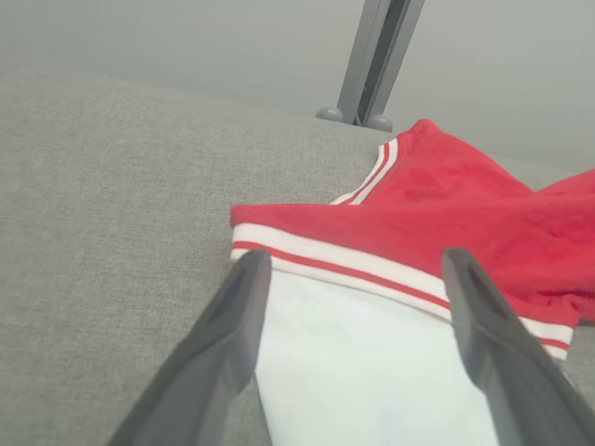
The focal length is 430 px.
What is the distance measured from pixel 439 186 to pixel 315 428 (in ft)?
0.520

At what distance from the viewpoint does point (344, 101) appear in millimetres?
634

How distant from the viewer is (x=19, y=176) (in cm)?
22.6

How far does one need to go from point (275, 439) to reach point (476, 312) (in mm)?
97

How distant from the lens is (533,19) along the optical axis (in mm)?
535

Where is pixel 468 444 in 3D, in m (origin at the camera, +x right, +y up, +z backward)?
(0.063, -0.083, -0.151)

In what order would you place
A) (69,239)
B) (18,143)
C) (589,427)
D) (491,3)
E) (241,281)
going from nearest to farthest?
1. (589,427)
2. (241,281)
3. (69,239)
4. (18,143)
5. (491,3)

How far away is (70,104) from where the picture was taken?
0.291 meters

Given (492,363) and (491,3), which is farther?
(491,3)

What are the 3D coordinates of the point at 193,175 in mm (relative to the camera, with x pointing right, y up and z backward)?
(-56, 26, -250)

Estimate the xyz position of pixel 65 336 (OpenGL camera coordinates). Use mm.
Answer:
(-81, -41, -165)

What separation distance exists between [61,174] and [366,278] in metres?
0.161

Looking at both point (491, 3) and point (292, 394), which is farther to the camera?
point (491, 3)

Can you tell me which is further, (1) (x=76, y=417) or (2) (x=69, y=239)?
(2) (x=69, y=239)

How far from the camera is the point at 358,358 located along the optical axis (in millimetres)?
170

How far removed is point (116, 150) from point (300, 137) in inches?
4.68

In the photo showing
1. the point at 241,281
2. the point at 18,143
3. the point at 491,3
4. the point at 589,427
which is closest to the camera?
the point at 589,427

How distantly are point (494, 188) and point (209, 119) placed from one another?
197mm

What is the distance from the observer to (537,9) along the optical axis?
20.72 inches

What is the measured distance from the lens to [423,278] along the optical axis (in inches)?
7.64

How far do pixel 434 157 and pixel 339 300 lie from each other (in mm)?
145

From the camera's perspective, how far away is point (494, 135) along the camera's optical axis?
654mm

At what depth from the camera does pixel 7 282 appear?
0.586ft
